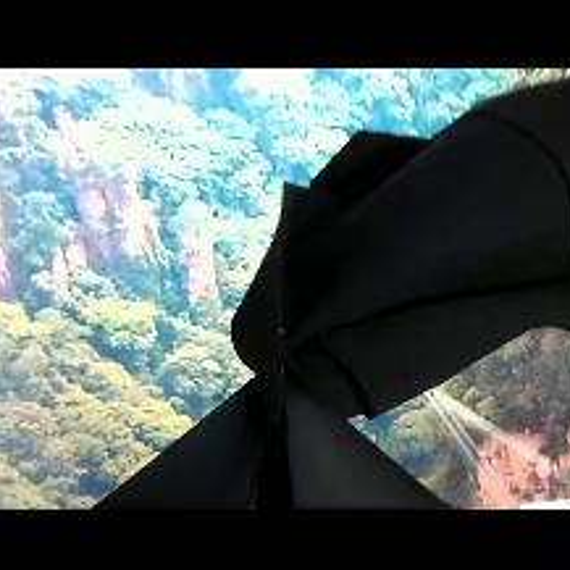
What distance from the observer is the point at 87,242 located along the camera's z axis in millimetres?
376

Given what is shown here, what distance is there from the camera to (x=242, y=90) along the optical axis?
35.8cm

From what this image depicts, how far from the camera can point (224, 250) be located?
1.256ft

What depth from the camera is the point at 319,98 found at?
361 mm

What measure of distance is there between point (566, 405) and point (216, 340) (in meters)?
0.238

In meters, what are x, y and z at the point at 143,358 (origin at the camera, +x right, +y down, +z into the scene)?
(-0.090, 0.047, 0.399)

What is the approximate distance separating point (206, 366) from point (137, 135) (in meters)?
0.149

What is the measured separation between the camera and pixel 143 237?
37.8 centimetres

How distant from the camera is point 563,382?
1.384ft

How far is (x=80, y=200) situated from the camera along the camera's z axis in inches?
14.53

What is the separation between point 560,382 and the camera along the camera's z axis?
422 millimetres

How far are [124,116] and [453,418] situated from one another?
0.285 meters

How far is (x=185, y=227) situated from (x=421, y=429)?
0.209 meters

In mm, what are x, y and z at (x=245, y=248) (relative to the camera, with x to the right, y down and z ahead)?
(-24, -22, 382)

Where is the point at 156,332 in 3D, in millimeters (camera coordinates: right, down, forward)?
(-81, 30, 395)

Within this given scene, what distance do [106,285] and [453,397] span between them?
238mm

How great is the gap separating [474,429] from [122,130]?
29.9cm

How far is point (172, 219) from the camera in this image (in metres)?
0.376
